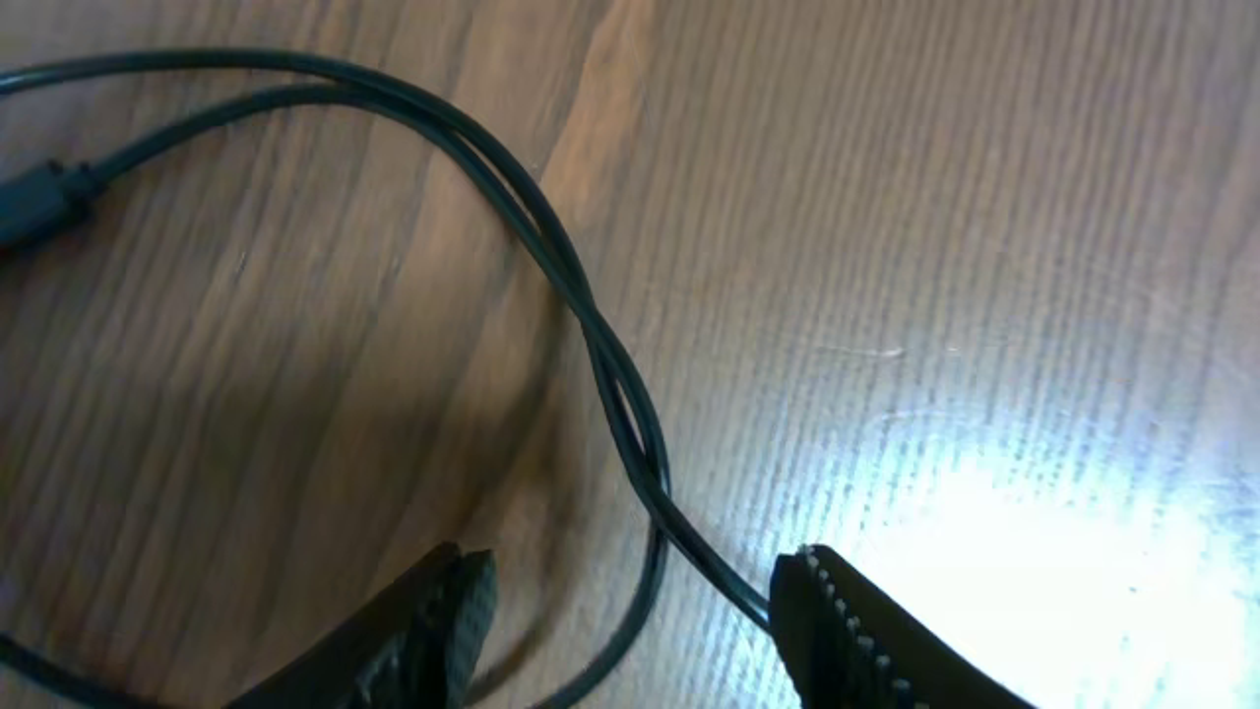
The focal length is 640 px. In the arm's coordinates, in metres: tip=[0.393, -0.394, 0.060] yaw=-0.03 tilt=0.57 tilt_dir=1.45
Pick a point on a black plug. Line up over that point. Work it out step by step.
Black plug: pixel (50, 193)
Where the gripper would land: (614, 520)
Offset right in the image ≈ -0.132 m
Offset up in the image ≈ 0.074 m
Image right, in the arm's axes = (cos(yaw), sin(yaw)) = (cos(-0.03), sin(-0.03)) = (1.000, -0.030)
Image up, in the arm's axes = (-sin(yaw), cos(yaw)) = (0.030, 1.000)
Move = offset right · image right + offset up · image up = -0.132 · (1.000, -0.030) + 0.074 · (0.030, 1.000) = (-0.130, 0.078) m
Target = tip + move = (0.393, -0.394) + (-0.130, 0.078) = (0.263, -0.316) m
Distance to move = √((-0.130)² + 0.078²) = 0.152 m
Already lined up (within 0.02 m)? 0.152 ≥ 0.02, so no
